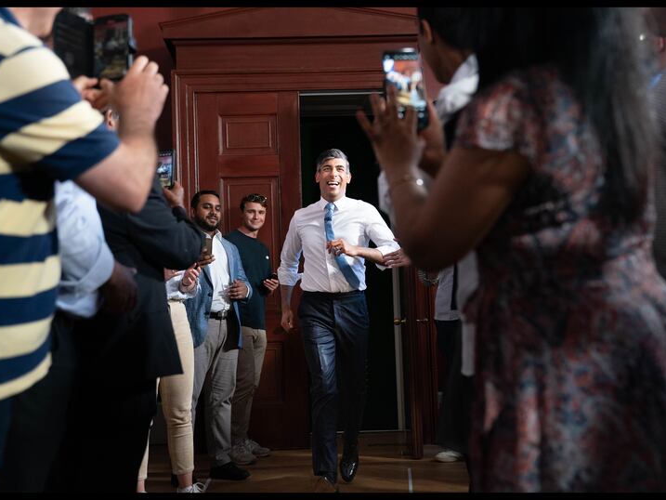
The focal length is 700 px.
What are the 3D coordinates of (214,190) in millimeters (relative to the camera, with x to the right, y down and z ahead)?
(-747, -377, 4373)

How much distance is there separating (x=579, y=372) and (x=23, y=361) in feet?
2.75

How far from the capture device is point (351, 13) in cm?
439

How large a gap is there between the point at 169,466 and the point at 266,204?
1.65 m

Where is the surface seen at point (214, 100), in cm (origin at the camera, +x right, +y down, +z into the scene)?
(-75, -94, 439)

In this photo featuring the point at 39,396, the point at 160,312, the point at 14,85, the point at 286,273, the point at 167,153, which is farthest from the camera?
the point at 286,273

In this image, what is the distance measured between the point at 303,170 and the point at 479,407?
4283mm

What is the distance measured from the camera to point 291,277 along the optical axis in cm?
408

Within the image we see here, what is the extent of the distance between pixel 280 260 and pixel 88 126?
3104 mm

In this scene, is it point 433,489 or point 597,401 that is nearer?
point 597,401

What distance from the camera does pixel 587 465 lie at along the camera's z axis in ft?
3.27

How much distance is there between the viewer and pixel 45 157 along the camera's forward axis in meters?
1.03

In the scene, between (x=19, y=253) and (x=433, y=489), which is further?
(x=433, y=489)

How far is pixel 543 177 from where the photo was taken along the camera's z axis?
99 centimetres

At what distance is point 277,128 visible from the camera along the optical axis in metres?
4.42

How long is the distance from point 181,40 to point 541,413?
385cm

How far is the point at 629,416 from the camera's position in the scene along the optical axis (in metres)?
1.00

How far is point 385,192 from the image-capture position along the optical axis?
1222 millimetres

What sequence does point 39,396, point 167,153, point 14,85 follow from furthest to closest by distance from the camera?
point 167,153 → point 39,396 → point 14,85

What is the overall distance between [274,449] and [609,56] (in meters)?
3.70

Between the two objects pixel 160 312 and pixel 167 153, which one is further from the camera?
pixel 167 153

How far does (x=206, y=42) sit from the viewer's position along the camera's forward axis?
14.3 ft

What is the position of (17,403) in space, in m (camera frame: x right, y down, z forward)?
(-0.59, 0.29, 1.29)
